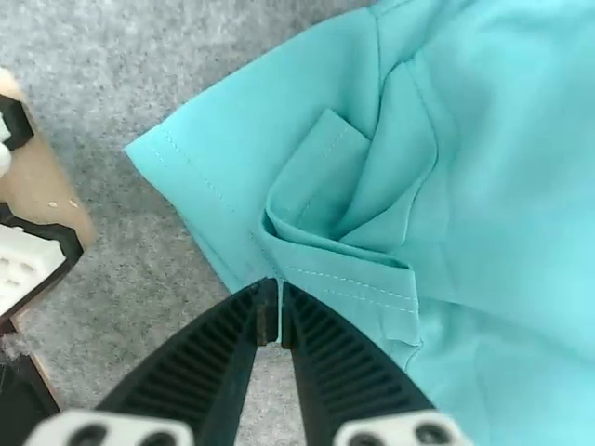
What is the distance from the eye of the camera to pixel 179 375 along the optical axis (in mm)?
89

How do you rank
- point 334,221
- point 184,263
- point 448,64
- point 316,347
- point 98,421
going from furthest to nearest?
point 184,263, point 334,221, point 448,64, point 316,347, point 98,421

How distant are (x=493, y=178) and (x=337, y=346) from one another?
9.1cm

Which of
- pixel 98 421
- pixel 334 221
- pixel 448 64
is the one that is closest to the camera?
pixel 98 421

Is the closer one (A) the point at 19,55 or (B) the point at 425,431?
(B) the point at 425,431

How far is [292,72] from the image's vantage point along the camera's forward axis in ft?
0.489

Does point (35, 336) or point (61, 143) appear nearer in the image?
point (61, 143)

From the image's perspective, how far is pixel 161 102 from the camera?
0.156 meters

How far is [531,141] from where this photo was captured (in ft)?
0.484

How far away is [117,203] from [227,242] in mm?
48

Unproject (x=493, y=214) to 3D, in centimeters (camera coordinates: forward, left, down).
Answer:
(15.9, -7.1, -0.4)

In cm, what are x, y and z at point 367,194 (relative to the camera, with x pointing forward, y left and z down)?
(15.7, -2.3, -1.1)

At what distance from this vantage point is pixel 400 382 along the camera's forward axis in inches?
3.49

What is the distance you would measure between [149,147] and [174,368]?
0.304ft

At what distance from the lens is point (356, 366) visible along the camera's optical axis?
94mm

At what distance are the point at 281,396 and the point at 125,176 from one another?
0.137m

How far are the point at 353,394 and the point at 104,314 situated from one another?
15.7 cm

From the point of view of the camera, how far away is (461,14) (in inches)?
5.43

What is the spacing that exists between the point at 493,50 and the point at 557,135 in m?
0.037

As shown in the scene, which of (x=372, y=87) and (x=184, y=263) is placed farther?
(x=184, y=263)

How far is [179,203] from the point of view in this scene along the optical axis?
17.0 cm

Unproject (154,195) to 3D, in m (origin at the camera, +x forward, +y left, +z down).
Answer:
(0.174, 0.063, -0.012)

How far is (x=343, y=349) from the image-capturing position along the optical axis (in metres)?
0.100
